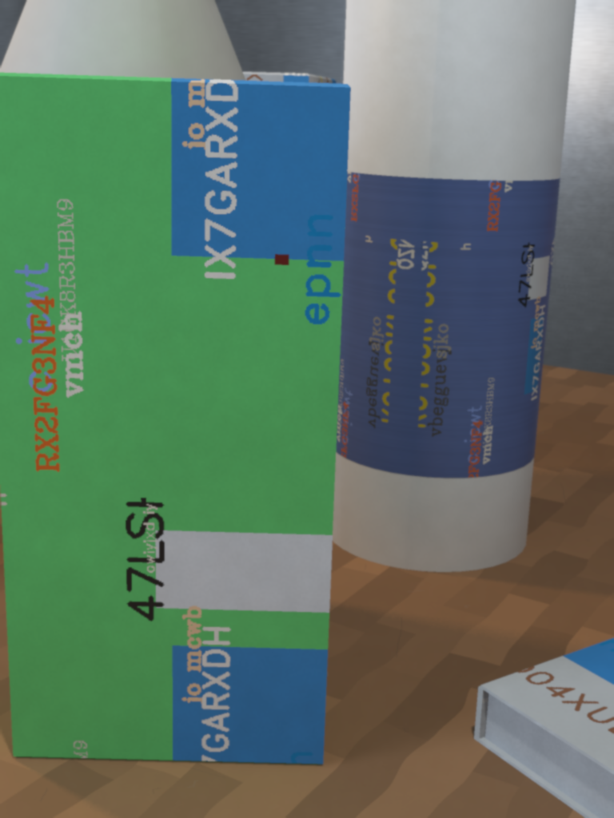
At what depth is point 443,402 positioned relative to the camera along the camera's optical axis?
414mm

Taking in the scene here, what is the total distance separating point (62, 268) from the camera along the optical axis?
26.4 centimetres

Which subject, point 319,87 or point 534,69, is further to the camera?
point 534,69

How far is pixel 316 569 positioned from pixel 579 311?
2492mm

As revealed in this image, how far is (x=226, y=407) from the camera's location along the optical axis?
0.274m

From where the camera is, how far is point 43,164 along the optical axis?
257 millimetres

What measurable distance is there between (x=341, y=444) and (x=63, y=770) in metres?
0.189

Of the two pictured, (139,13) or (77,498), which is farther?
(139,13)

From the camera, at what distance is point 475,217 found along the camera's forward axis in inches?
15.57

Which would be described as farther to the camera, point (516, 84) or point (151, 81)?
point (516, 84)

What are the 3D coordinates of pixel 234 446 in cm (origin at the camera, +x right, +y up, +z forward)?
(-1.9, -1.0, 27.7)

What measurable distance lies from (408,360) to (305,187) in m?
0.162

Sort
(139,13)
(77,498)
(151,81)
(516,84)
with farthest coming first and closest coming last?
(516,84)
(139,13)
(77,498)
(151,81)

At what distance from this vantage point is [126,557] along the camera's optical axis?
285 millimetres

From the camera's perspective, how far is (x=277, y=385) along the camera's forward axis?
0.272m

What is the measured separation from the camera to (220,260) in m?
0.264

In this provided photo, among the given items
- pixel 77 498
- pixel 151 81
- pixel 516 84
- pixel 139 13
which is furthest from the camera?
pixel 516 84

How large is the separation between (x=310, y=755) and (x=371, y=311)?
0.589 feet

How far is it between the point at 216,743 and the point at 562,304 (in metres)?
2.493

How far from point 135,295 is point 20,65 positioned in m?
0.093

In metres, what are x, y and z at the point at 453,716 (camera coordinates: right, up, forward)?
(0.045, -0.094, 0.330)

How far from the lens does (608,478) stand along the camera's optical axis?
55.2 cm

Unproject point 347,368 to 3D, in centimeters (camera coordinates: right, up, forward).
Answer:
(1.6, 1.6, 43.4)
